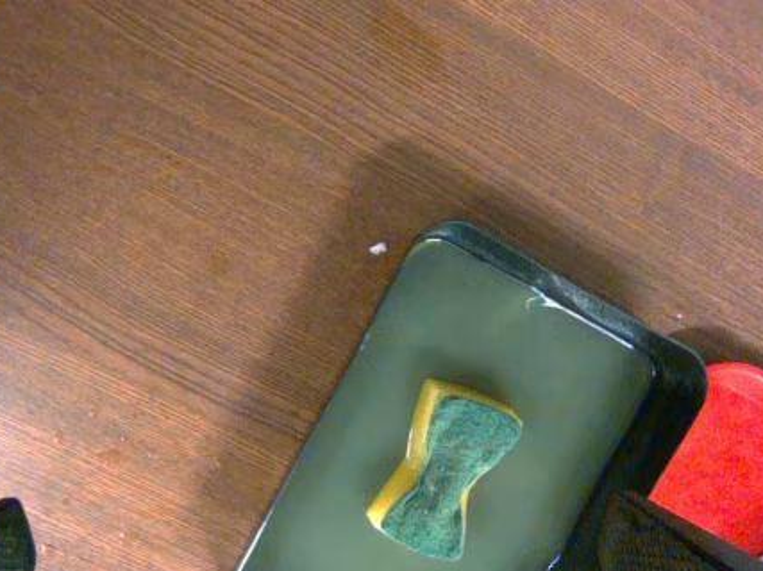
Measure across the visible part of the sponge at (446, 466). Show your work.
True size: about 9.7 cm
Edge pixels: (409, 549), (479, 394)
Size in the image = sqrt((479 - 409)^2 + (549 - 394)^2) = 170 px
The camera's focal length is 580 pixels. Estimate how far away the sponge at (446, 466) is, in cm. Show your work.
Distance = focal length * true size / size in the image = 580 * 9.7 / 170 = 33.1 cm
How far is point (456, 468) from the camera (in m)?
0.326
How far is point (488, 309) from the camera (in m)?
0.344
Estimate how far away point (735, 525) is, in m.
0.371
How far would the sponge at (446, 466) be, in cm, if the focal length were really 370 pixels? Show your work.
Distance = focal length * true size / size in the image = 370 * 9.7 / 170 = 21.1 cm
